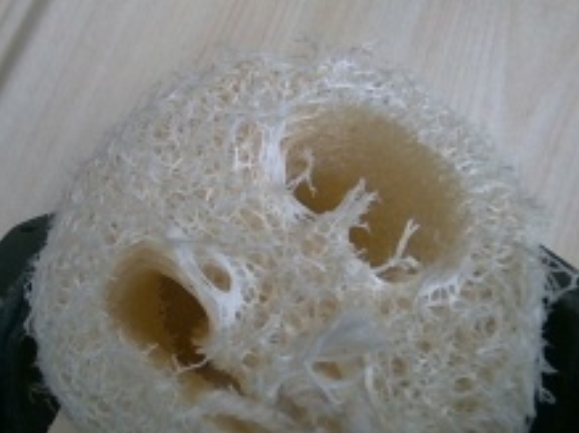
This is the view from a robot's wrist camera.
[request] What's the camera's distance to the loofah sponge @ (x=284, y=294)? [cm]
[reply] 5.5
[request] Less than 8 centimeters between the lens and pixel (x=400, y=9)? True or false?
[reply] false
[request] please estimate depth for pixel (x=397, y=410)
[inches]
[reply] 2.1
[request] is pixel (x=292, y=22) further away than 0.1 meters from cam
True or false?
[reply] true
